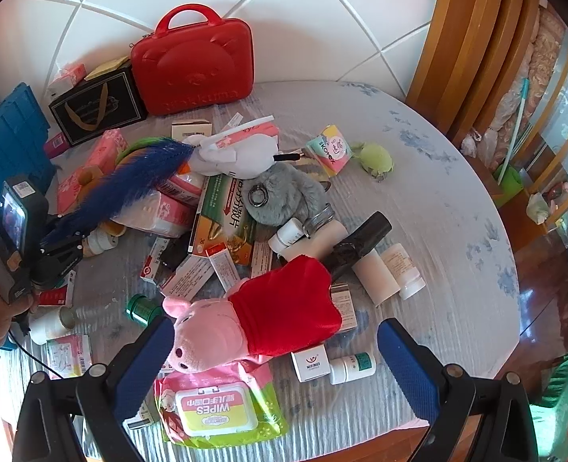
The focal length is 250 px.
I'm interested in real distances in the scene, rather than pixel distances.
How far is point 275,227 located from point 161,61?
47.8 centimetres

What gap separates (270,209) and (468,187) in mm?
540

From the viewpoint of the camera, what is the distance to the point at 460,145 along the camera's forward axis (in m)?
0.890

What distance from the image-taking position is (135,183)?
256mm

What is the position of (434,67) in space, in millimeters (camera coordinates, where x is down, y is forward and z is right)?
(-575, 583, 522)

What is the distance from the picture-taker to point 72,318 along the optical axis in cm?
27.9

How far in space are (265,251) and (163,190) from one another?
0.566ft

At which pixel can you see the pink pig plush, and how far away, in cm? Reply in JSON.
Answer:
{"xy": [234, 321], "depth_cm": 22.1}

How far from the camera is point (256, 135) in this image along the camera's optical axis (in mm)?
308

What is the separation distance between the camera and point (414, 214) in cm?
43.3

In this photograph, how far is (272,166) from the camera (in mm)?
311

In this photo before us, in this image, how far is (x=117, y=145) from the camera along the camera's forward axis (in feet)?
1.335

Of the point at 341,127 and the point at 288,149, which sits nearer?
the point at 288,149

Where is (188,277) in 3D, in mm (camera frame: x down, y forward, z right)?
(62, 312, -131)

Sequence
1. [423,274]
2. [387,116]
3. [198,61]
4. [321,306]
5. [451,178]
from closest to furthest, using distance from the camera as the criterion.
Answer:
[321,306] → [423,274] → [198,61] → [451,178] → [387,116]

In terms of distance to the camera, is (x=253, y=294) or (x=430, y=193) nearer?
(x=253, y=294)

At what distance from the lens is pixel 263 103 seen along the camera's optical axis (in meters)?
0.604

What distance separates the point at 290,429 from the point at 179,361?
18.8cm
